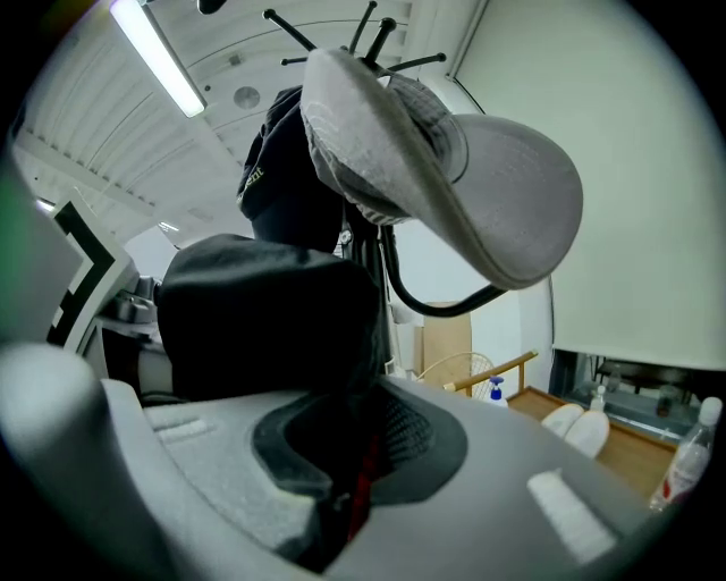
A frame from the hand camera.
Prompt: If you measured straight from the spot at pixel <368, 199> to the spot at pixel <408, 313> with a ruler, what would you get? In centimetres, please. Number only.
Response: 183.2

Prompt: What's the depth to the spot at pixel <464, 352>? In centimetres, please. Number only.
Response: 89.9

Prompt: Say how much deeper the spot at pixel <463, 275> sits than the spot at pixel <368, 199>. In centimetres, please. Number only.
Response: 83.8

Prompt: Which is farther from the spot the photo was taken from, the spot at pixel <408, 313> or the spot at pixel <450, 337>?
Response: spot at pixel <408, 313>

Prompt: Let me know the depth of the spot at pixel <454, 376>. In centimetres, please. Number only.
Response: 97.0

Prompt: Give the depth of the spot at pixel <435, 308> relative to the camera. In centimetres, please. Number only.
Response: 14.0

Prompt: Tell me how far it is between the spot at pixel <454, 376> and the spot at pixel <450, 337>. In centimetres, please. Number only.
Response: 25.6

